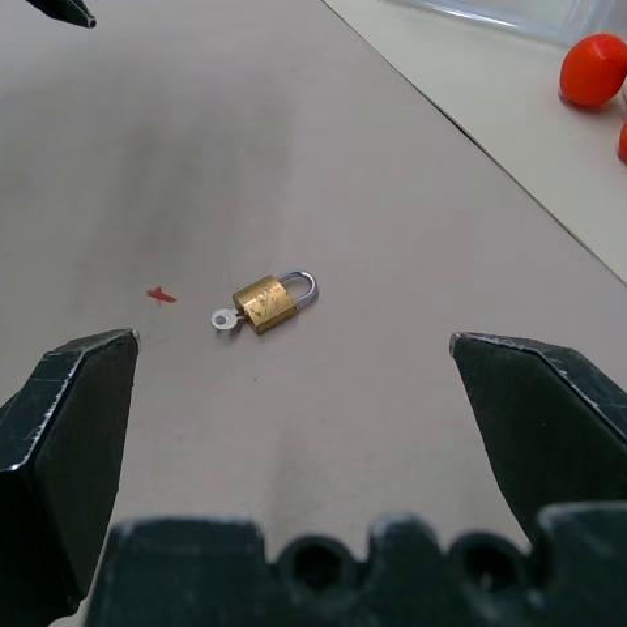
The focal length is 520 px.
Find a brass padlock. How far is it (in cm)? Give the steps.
Position in the image: (263, 303)
Opposite edges: (254, 284), (276, 324)
Apparent size = √((276 - 254)² + (324 - 284)²) = 46 px
Actual size ≈ 2.2 cm
Distance = focal length × actual size / apparent size = 520 × 2.2 / 46 = 24.9 cm
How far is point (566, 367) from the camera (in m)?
0.072
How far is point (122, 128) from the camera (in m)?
0.317
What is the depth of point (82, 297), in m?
0.244
